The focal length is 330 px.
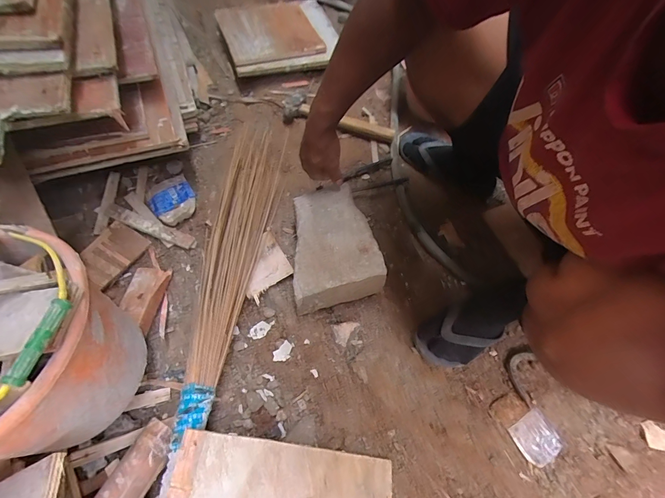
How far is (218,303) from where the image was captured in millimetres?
581

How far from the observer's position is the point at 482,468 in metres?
0.543

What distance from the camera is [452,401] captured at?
0.583m

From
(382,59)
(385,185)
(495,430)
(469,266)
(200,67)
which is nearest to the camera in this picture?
(382,59)

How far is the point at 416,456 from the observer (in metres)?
0.535

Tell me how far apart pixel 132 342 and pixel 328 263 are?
1.080 ft

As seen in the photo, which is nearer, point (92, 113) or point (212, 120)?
point (92, 113)

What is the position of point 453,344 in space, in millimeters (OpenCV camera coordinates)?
(222, 175, 602)

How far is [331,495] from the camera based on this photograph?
472mm

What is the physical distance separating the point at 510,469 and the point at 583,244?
1.571 ft

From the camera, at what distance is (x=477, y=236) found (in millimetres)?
772

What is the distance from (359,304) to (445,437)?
0.870ft

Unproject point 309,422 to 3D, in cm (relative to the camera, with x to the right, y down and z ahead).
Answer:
(-3.9, 29.6, 56.1)

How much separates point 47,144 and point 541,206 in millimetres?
784

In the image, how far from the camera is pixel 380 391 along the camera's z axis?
569 millimetres

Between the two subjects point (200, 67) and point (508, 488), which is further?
point (200, 67)

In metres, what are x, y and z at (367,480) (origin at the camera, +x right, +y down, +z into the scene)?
(0.053, 0.349, 0.494)

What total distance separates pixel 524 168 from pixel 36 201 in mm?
743

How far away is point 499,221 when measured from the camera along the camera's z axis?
76.3cm

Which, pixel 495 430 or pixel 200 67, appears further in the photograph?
pixel 200 67

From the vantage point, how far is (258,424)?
0.567 m

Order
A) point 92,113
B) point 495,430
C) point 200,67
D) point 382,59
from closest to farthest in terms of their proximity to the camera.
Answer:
point 382,59 → point 92,113 → point 495,430 → point 200,67

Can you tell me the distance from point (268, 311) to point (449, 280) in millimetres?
383
